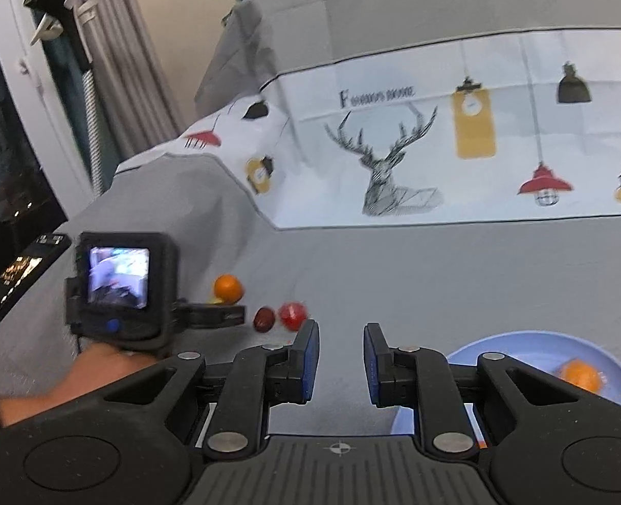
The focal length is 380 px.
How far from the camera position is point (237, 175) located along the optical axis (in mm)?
574

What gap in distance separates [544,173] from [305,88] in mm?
426

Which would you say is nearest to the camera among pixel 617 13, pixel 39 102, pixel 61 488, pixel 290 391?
pixel 61 488

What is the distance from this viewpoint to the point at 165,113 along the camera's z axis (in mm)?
1041

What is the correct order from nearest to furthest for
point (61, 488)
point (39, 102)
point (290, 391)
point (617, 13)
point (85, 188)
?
point (61, 488) < point (290, 391) < point (617, 13) < point (39, 102) < point (85, 188)

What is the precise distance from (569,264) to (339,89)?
0.462 metres

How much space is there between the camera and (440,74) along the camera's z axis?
1.767ft

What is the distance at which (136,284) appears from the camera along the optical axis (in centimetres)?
27.5

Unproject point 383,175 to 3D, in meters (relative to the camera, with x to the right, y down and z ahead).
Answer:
(0.116, -0.123, 0.602)

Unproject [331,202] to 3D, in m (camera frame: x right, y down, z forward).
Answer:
(0.035, -0.083, 0.628)

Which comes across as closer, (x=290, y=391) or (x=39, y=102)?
(x=290, y=391)

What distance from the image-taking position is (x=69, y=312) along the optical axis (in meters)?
0.284

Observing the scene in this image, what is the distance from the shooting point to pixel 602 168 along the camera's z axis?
0.424 metres

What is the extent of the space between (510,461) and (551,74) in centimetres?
59.9

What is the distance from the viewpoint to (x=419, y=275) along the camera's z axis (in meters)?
0.434

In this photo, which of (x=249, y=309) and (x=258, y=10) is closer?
(x=249, y=309)

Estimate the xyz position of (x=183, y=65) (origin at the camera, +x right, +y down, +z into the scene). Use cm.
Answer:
(-37.9, -53.9, 98.3)

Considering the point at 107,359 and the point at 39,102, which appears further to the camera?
the point at 39,102

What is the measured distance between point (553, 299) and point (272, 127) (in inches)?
21.21

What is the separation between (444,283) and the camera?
0.409 m

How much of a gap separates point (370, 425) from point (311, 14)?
0.647 metres

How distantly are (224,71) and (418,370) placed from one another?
2.805 feet

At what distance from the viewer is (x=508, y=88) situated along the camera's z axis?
0.489 metres
